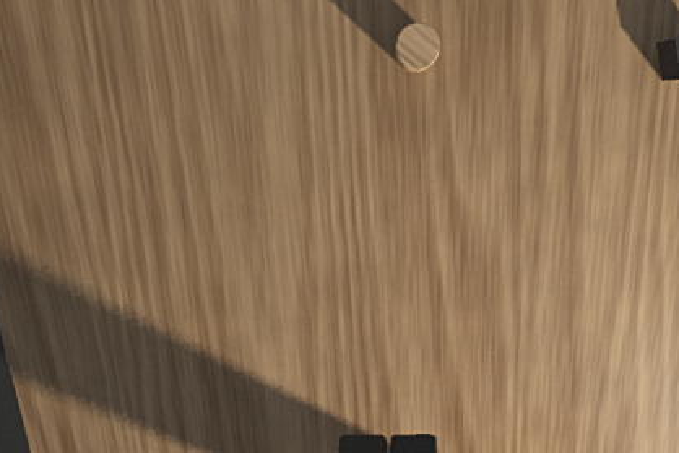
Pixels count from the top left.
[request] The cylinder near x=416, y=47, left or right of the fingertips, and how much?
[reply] right: 1.2 cm
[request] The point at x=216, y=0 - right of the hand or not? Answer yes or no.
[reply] no
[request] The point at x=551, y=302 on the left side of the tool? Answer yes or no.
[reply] no
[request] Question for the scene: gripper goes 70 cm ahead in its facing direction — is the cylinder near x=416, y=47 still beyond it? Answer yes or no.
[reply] no
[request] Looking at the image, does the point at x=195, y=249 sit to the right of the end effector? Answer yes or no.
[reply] no
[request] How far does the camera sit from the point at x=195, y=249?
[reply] 41.8 cm
